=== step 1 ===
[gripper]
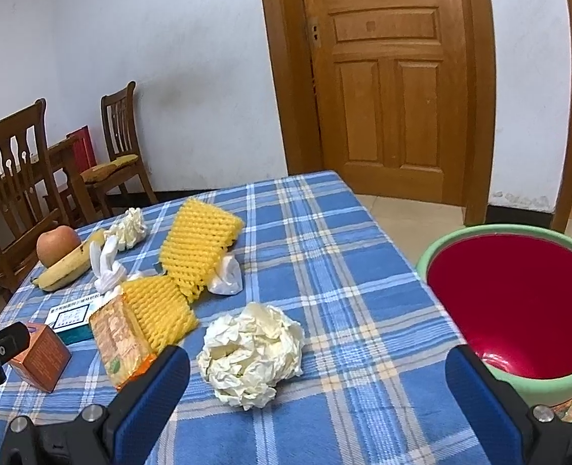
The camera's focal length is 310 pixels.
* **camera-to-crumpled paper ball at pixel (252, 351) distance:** 163 millimetres
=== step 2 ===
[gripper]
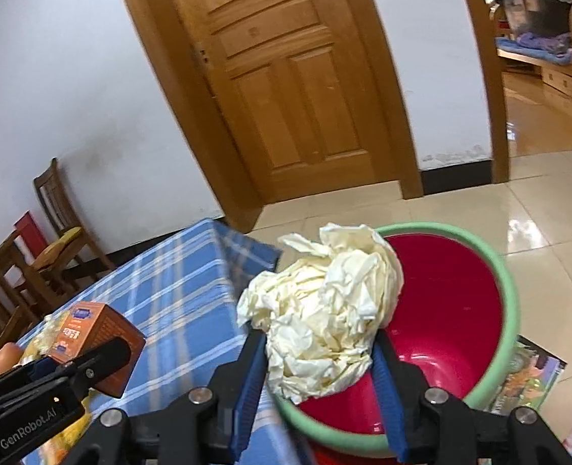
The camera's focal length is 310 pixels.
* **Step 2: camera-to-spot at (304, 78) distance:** 1344 millimetres
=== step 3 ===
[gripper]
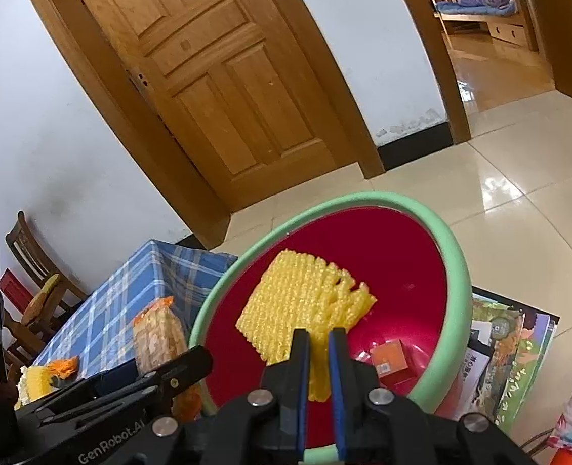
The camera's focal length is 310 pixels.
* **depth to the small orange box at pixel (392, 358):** 355 millimetres
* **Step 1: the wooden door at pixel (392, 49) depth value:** 1241 millimetres
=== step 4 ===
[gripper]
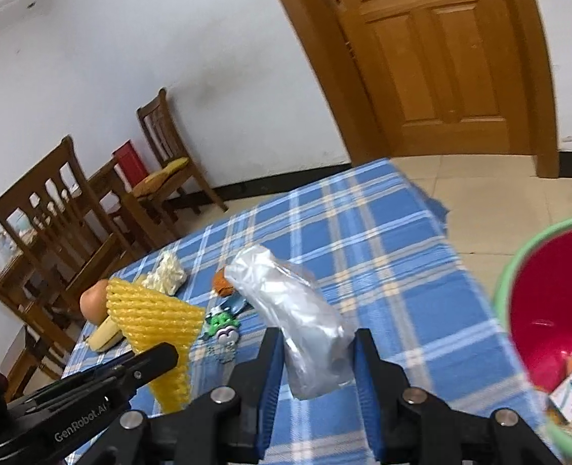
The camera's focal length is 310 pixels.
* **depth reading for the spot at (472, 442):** 53 millimetres
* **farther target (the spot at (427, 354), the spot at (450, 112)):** The spot at (450, 112)
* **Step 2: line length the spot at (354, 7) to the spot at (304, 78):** 466 millimetres
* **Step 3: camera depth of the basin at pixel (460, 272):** 169 millimetres
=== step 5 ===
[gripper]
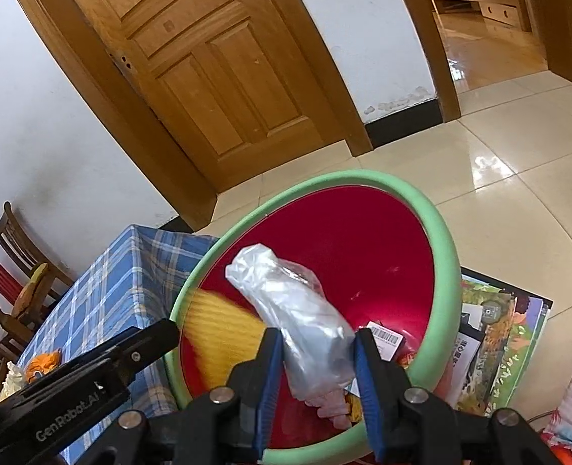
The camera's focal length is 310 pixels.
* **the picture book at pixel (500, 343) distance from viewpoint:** 312 millimetres
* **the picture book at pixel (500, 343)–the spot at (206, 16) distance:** 1502 millimetres
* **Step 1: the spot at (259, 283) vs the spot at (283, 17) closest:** The spot at (259, 283)
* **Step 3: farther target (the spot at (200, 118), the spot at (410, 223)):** The spot at (200, 118)
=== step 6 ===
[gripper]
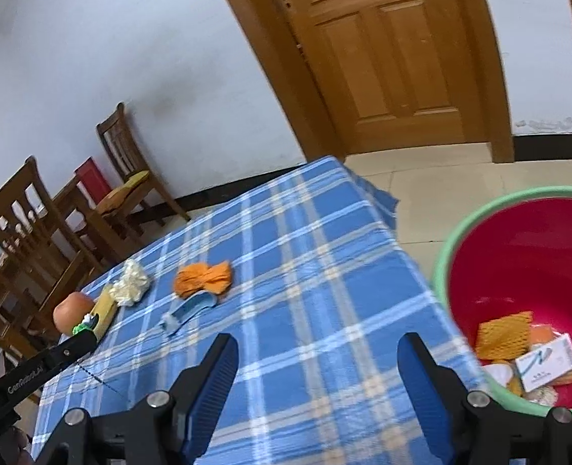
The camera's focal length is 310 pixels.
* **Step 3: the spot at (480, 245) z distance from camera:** 782 millimetres
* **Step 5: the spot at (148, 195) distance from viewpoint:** 1453 millimetres
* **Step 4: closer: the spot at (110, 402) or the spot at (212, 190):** The spot at (110, 402)
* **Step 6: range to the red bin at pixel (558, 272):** 269 millimetres
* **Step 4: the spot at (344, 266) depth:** 286 millimetres
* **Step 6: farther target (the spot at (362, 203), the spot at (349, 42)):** The spot at (349, 42)
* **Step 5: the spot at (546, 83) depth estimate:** 1055 millimetres
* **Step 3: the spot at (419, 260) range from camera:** 268 millimetres
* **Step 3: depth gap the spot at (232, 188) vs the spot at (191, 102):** 268 millimetres
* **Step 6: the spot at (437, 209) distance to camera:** 1068 millimetres
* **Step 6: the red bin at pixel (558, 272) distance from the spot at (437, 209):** 843 millimetres
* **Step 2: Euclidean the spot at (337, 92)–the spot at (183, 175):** 857 millimetres
